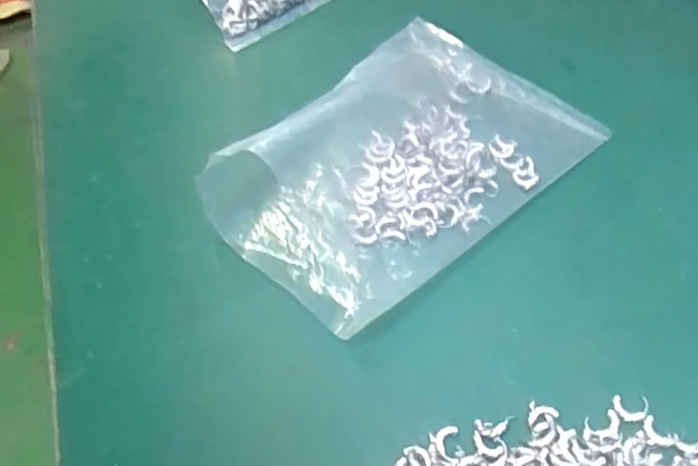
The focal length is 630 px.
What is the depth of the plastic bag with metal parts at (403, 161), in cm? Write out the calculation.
Opposite edges: (259, 271), (519, 76)
Physical size ≈ 17.6 cm
Apparent size = sqrt((519 - 259)^2 + (271 - 76)^2) = 325 px
Depth = focal length * physical size / apparent size = 630 * 17.6 / 325 = 34.1 cm
